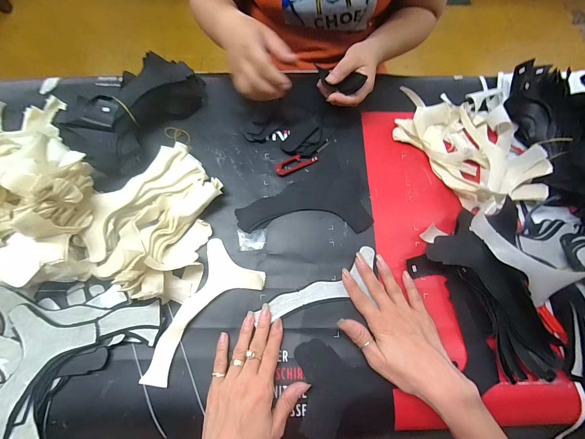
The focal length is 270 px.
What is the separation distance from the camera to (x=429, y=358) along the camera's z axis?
0.972ft

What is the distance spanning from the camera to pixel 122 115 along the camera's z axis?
38.6 cm

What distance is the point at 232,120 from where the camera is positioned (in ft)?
1.451

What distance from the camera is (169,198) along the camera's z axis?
377mm

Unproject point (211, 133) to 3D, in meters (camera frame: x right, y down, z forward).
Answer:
(-0.130, -0.138, 0.434)

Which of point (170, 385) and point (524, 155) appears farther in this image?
point (524, 155)

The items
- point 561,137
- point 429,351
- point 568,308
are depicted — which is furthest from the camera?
point 561,137

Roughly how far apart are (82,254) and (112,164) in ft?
0.421

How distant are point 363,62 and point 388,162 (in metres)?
0.151

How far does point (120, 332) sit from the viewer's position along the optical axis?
33.1 centimetres

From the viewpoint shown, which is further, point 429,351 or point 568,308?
point 568,308

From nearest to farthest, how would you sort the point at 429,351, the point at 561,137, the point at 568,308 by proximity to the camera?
the point at 429,351, the point at 568,308, the point at 561,137

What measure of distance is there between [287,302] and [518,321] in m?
0.289

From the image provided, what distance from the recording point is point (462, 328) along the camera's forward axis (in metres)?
0.350

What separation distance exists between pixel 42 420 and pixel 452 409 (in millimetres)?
438

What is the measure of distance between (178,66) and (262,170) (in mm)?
208

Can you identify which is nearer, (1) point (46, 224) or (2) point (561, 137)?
(1) point (46, 224)

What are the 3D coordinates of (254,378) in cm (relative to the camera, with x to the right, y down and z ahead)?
(-4.2, 17.6, 30.4)

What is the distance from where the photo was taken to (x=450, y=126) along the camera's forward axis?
1.434ft

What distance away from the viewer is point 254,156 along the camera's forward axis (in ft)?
1.394

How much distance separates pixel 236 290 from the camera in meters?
0.363

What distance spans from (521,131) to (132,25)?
1.805 metres

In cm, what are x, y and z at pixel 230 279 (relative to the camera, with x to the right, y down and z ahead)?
(-8.3, 7.9, 36.2)
